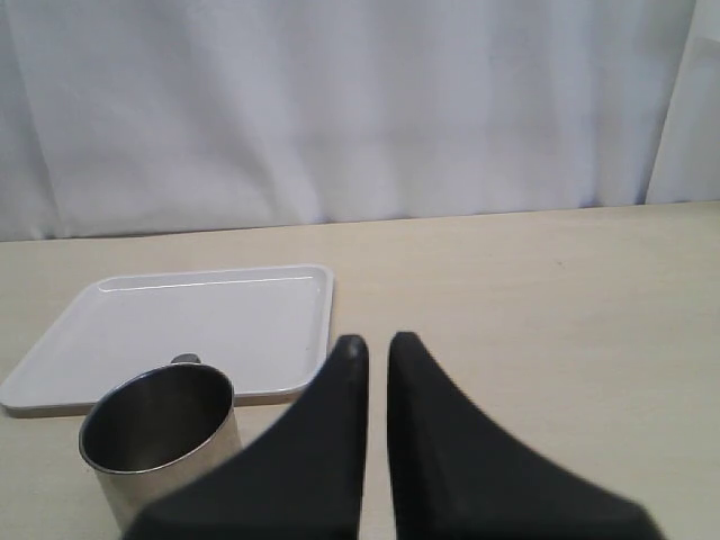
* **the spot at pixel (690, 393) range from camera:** 41.8 cm
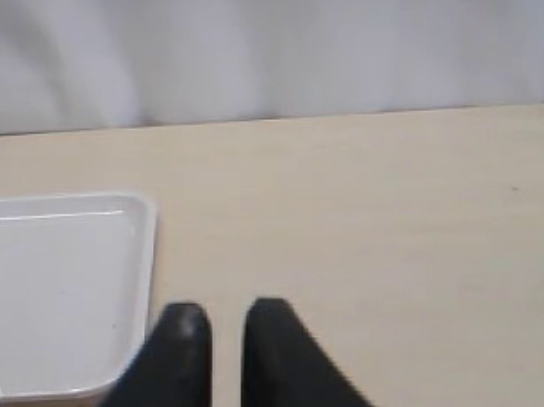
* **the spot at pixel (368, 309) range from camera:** 50.5 cm
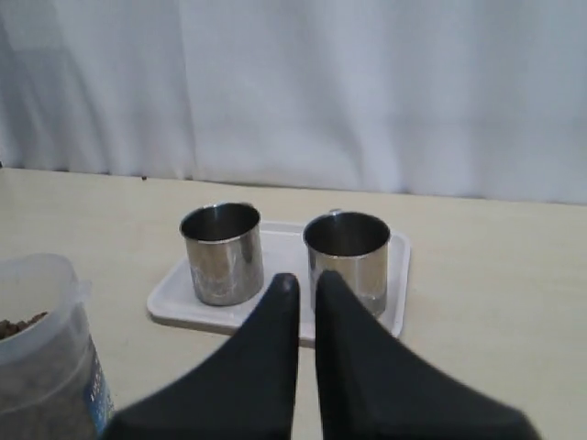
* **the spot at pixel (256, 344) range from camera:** 7.9 cm
